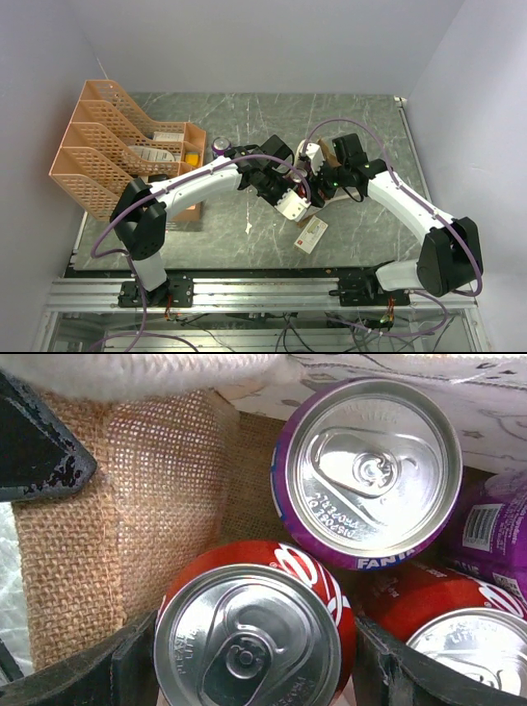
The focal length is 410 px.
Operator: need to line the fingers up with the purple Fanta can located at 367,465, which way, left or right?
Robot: right
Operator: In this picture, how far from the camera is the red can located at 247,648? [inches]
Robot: 4.6
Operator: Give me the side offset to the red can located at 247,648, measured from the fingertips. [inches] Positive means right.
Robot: -0.2
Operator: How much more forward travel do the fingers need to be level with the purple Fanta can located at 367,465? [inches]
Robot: 0.9
